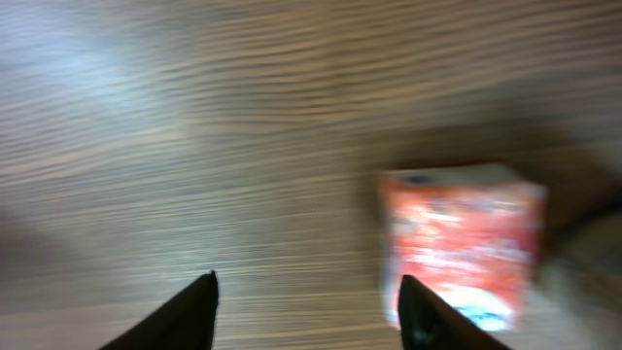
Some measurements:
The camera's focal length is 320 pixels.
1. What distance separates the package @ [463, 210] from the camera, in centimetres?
12.9cm
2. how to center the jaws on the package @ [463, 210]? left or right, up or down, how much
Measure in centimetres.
6.4cm right / 0.4cm up
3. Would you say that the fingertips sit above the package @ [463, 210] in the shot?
no
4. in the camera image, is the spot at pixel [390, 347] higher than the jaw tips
no
